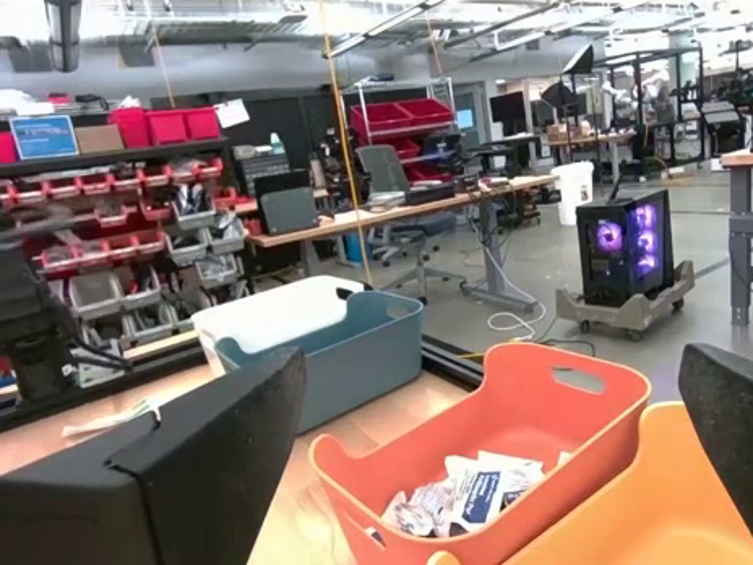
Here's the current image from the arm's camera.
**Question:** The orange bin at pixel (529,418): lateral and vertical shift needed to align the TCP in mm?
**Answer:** right: 64 mm; down: 212 mm

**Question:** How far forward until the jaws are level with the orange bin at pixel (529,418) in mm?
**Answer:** 275 mm

